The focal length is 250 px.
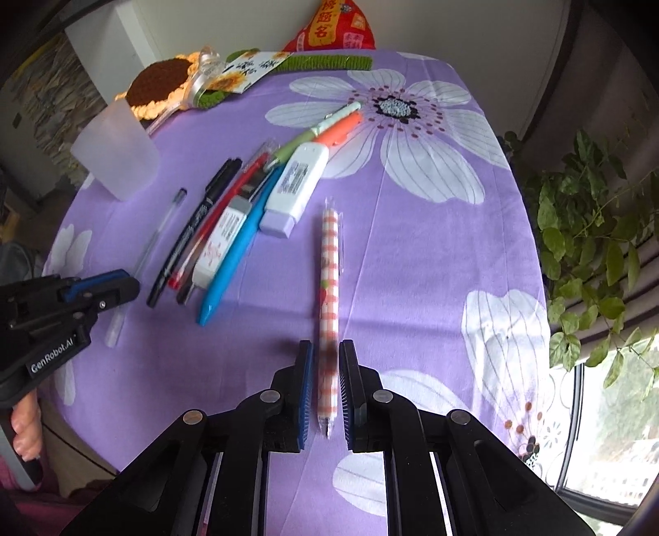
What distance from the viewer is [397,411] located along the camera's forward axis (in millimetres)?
71

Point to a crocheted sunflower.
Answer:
(158, 83)

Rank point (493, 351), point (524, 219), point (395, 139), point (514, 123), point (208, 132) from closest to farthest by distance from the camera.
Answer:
1. point (493, 351)
2. point (524, 219)
3. point (395, 139)
4. point (208, 132)
5. point (514, 123)

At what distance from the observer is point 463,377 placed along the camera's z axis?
120 mm

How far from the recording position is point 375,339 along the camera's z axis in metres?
0.13

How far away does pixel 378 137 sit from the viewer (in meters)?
0.19

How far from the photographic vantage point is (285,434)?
67 millimetres

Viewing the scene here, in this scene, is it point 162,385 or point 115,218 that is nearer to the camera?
point 162,385

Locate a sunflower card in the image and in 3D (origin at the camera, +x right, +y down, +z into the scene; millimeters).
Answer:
(246, 69), at (-106, -279, 235)

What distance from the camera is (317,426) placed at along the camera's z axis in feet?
0.39

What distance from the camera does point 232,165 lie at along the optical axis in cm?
18.8

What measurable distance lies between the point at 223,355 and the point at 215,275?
5.0 centimetres

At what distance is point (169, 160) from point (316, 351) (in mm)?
256

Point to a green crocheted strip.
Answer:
(329, 62)

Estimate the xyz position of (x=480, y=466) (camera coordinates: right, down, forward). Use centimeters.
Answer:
(4.0, 4.8, 4.4)

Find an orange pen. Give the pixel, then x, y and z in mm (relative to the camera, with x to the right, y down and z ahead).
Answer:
(341, 128), at (12, -132, 190)

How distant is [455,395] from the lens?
117 millimetres

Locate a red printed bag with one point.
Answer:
(333, 29)

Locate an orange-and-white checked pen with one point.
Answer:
[329,264]

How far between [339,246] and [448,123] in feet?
0.60

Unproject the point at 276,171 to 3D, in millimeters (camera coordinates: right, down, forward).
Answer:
(-38, -82, 174)

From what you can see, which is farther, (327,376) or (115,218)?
(115,218)

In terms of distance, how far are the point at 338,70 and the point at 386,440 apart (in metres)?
0.38
